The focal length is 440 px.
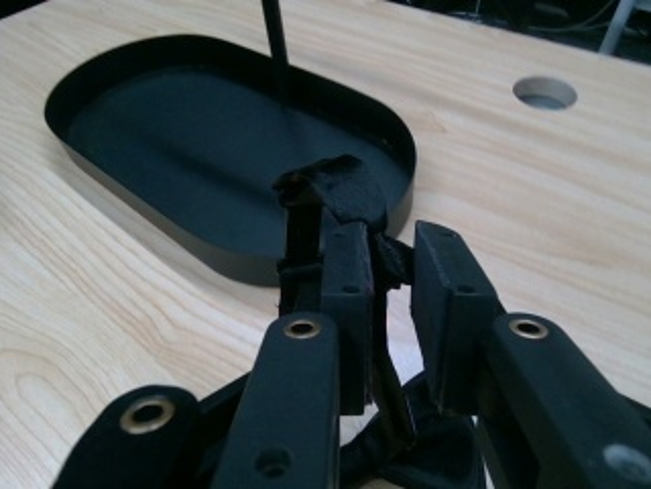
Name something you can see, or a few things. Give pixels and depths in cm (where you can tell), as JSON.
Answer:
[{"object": "black oval tray", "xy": [228, 261], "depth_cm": 23.6}, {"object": "strap", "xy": [346, 188]}]

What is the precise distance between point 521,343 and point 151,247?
9.75 inches

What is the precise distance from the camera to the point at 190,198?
0.971 feet

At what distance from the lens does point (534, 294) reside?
0.228 m

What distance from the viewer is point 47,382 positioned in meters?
0.223

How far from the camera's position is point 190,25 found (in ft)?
1.526

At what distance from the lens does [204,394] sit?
8.31 inches

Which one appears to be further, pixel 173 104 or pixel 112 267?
pixel 173 104

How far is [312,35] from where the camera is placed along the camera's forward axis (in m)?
0.432

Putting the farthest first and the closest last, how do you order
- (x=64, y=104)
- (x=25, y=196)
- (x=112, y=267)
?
(x=64, y=104), (x=25, y=196), (x=112, y=267)

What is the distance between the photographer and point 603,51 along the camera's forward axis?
1341 millimetres

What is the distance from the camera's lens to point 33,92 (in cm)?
40.2

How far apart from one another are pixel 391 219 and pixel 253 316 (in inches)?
3.54

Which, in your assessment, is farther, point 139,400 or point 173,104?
point 173,104

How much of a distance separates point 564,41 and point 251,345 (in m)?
1.880

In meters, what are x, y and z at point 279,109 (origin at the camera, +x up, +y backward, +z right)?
(0.107, -0.352, -0.035)

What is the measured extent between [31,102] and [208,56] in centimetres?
15.4

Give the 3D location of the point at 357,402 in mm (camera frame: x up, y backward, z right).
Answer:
(-28, -78, 6)
